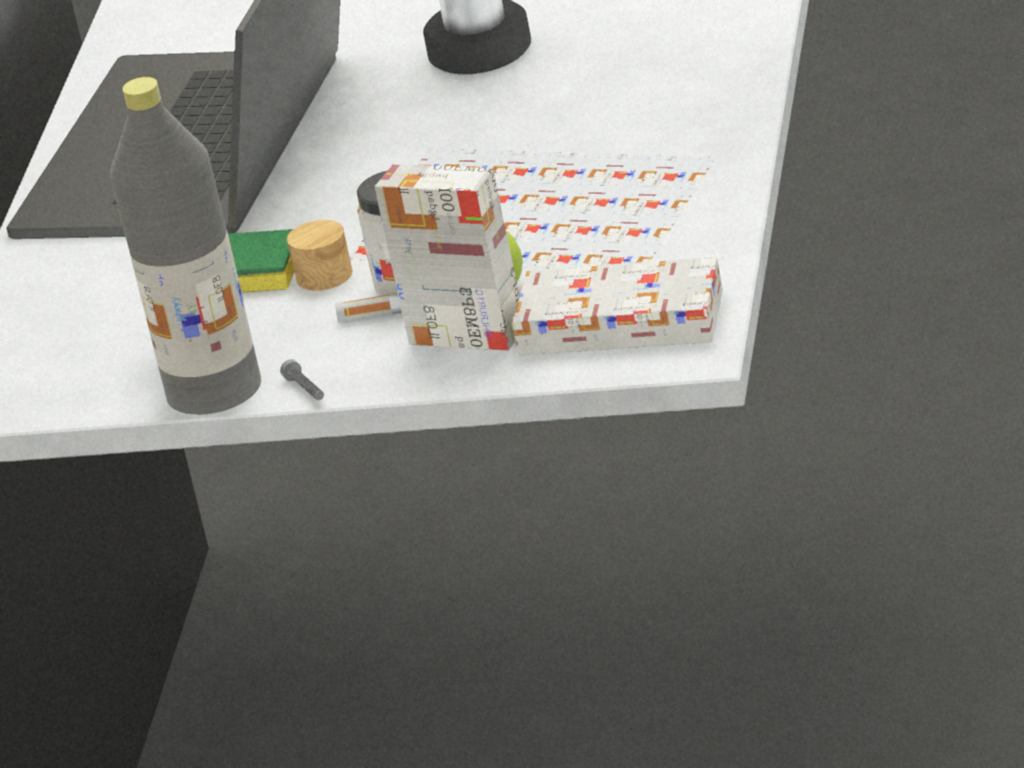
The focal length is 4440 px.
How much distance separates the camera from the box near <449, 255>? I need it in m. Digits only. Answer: 3.93
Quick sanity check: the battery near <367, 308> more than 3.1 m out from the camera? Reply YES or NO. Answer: YES
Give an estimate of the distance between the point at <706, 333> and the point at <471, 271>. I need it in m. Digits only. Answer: 0.21
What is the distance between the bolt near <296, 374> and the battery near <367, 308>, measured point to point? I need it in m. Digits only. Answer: 0.12
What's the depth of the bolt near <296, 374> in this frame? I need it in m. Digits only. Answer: 3.97
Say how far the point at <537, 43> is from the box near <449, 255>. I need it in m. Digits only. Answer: 0.59
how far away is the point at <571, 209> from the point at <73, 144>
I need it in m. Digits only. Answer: 0.56
